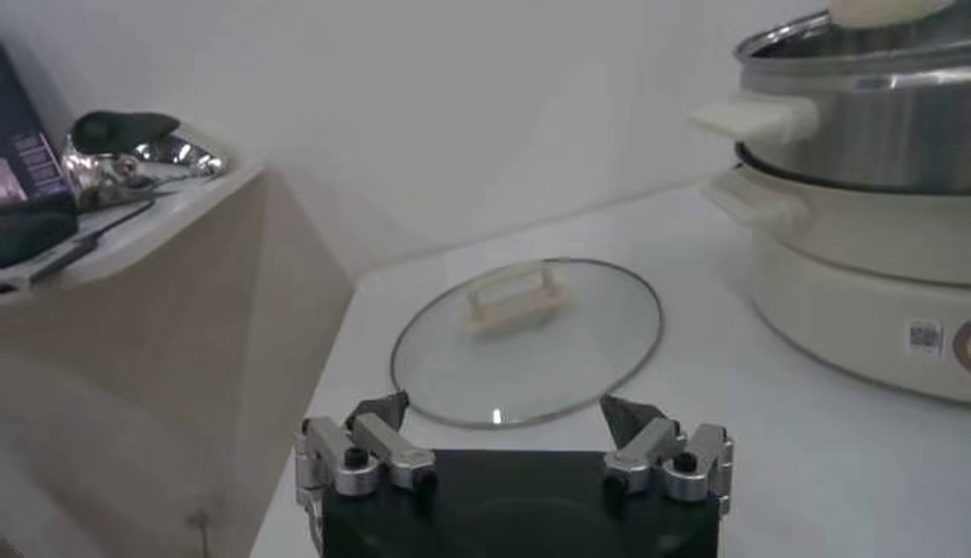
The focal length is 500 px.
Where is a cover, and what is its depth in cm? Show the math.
Pixel: (527, 340)
Opposite edges: (395, 386), (657, 299)
Apparent span = √((657 − 395)² + (386 − 299)²) = 276 px
True span ≈ 27.3 cm
Depth = focal length × true span ÷ apparent span = 500 × 27.3 ÷ 276 = 49.5 cm
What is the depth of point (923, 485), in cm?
27.6
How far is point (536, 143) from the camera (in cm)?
69.6
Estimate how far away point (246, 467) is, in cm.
94.9
